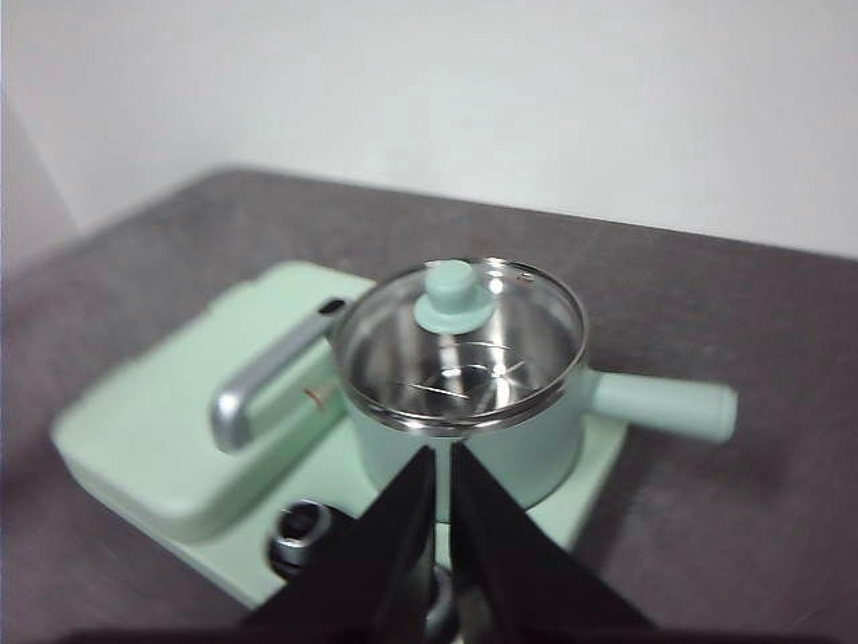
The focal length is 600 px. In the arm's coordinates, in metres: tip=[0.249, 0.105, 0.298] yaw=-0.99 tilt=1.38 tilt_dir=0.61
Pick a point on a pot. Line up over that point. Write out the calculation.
Pot: at (460, 349)
Spot straight below the gripper: below the image
Error right in the image ≈ -0.008 m
Error up in the image ≈ 0.260 m
Image right, in the arm's axes = (cos(yaw), sin(yaw)) = (cos(-0.99), sin(-0.99)) = (0.549, -0.836)
Image up, in the arm's axes = (-sin(yaw), cos(yaw)) = (0.836, 0.549)
Move = error right × image right + error up × image up = -0.008 × (0.549, -0.836) + 0.260 × (0.836, 0.549) = (0.213, 0.149) m
New position = tip + move = (0.249, 0.105) + (0.213, 0.149) = (0.462, 0.254) m
Length of the move = √(0.213² + 0.149²) = 0.260 m
Lined up before moving (within 0.02 m)? 0.260 ≥ 0.02, so no
